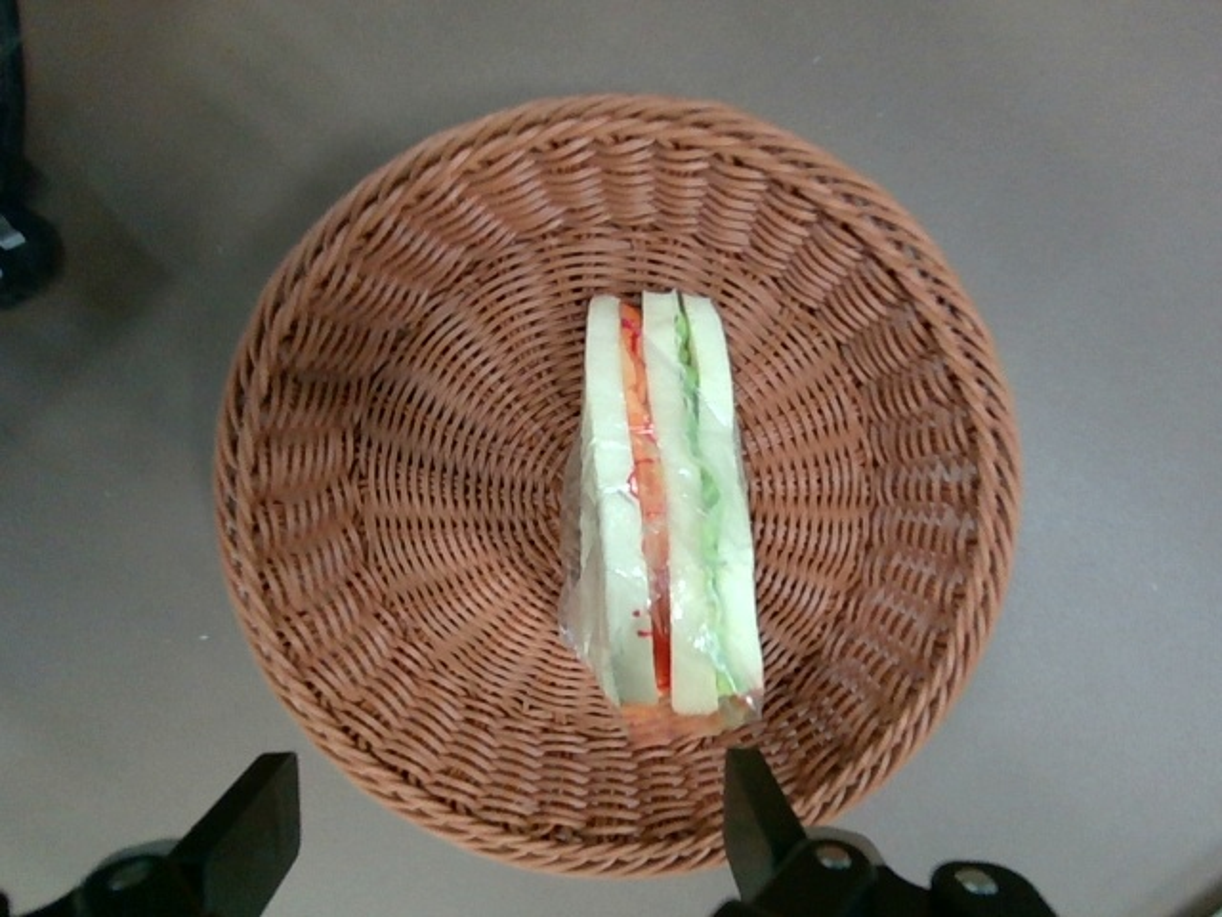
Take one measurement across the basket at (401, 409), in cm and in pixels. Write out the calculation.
Actual size ≈ 29.1 cm
Edge pixels: (240, 621), (992, 347)
Apparent size = √((992 − 240)² + (621 − 347)²) = 800 px
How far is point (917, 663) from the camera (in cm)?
28.3
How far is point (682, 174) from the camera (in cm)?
26.0
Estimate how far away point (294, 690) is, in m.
0.28
